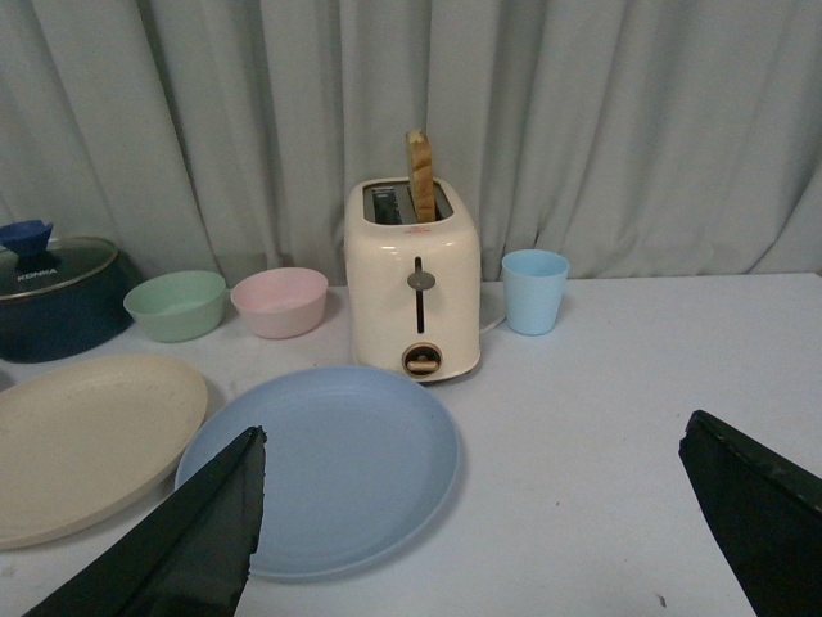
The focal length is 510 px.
Input: How far do I need to slide sideways to line up with the blue plate at (337,467)?
Output: 7.2 cm left
Input: How far ahead of the fingertips, along the gripper's axis, is the blue plate at (337,467)?
Output: 23.3 cm
Input: If I want the jaws centered on the blue plate at (337,467) vertically in the wrist view, how far up or down do I go?
Output: 25.8 cm down
